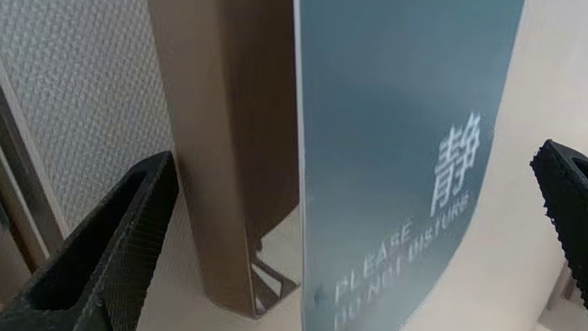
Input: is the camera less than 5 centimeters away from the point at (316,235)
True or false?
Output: False.
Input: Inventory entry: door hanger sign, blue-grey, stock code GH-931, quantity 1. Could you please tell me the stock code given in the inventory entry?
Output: The stock code is GH-931.
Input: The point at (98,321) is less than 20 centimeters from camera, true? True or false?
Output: True.
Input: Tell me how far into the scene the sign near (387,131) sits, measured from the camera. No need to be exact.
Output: 10 centimeters, roughly.
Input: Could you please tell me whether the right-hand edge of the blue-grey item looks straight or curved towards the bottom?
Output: It curves inward towards the bottom.
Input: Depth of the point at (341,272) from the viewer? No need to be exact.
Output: About 11 centimeters from the camera.
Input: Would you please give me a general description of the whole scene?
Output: This is a close, slightly blurry view of a blue-grey sign with a large white Chinese character and the words "PLEASE DO NOT DISTURB". Beside it is a brown, metallic-looking piece with an opening near its lower end, and a textured pale grey surface is at the upper left. Black gripper fingers show at the left and right edges.
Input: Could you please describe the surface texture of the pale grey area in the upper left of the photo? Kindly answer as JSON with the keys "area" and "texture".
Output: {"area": "pale grey surface, upper left", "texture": "fine, bumpy, woven-looking"}
